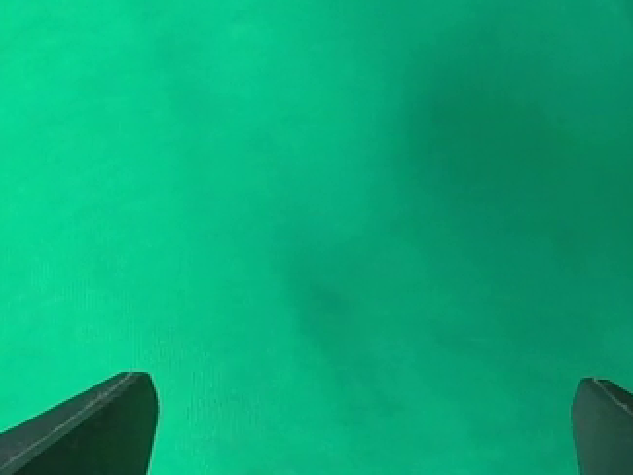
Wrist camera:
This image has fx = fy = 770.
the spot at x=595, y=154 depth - 0.164 m
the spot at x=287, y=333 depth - 0.213 m
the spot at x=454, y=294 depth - 0.185 m
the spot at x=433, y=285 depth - 0.188 m
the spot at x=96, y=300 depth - 0.248 m
